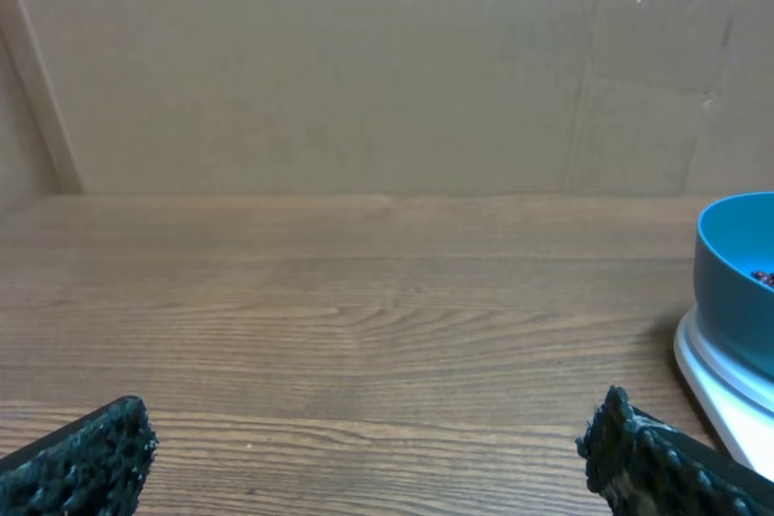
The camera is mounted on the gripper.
Input: Do we move right or left to line up with the small white scale located at x=771, y=417? Answer in JSON.
Output: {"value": "right"}
Input: Do we move right or left to line up with the deep blue bowl located at x=766, y=231? Answer in JSON.
Output: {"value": "right"}
Input: How far away along the pointing direction is the small white scale located at x=771, y=417 from the gripper fingertips? In millimetres, please. Answer in JSON.
Output: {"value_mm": 123}
